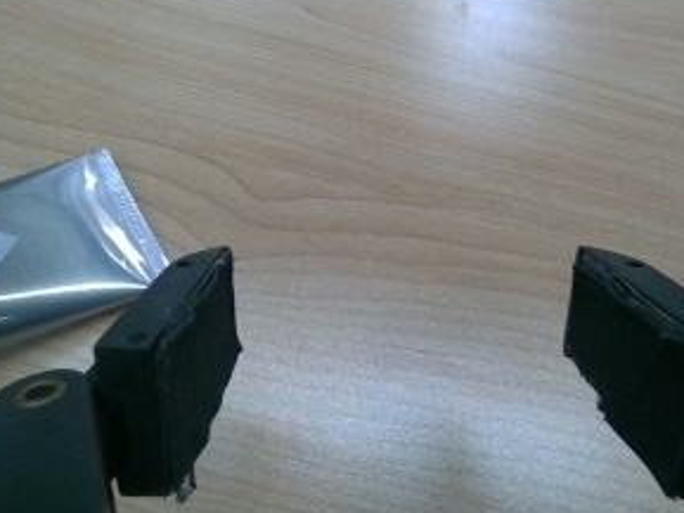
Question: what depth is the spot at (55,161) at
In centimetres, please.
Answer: Looks like 18.8 centimeters.

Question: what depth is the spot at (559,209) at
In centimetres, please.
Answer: Looks like 18.5 centimeters.

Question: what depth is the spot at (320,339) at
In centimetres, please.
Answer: Looks like 15.7 centimeters.

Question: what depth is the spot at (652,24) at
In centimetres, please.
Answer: Looks like 24.2 centimeters.

